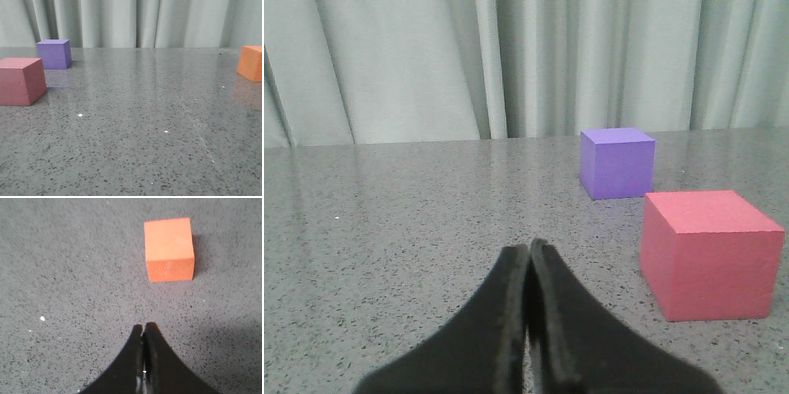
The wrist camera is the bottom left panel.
Q1. How far is the orange block near [169, 248] from the end effector fingertips? A rough figure will do. Reply in plain English.
A1. The gap between the jaw tips and the orange block near [169, 248] is about 171 mm.

